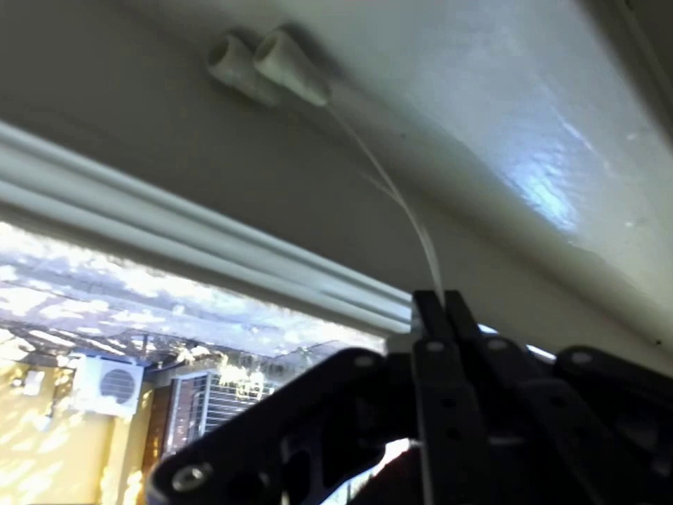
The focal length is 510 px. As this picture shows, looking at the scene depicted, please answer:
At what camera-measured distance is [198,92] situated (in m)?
0.144

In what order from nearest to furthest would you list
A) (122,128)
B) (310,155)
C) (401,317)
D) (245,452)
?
(245,452), (122,128), (310,155), (401,317)

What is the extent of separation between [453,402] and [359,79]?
0.100 meters

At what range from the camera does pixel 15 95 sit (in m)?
0.109

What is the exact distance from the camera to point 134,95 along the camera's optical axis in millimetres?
129

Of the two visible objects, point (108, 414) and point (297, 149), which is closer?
point (297, 149)

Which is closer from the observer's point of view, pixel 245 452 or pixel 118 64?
pixel 245 452

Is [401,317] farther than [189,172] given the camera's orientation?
Yes

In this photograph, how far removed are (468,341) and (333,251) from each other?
54mm

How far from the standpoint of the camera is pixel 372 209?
0.612 ft

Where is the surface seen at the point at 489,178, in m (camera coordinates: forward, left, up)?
(0.199, -0.060, 0.029)

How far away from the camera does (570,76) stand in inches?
5.85

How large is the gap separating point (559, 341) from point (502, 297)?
2.54 inches

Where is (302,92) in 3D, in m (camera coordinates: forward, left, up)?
(0.150, 0.010, 0.047)

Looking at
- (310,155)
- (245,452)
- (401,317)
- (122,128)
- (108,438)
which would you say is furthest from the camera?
(108,438)

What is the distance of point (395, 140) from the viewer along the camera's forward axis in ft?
0.590

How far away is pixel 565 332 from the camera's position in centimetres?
29.2

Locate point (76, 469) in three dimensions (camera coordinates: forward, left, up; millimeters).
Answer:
(6331, 3174, -2649)

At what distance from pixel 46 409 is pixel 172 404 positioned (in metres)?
1.464

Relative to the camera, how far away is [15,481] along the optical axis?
19.335ft

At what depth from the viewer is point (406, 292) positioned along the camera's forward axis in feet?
0.619

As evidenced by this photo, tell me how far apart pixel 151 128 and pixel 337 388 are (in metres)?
0.079

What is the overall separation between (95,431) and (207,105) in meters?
7.474
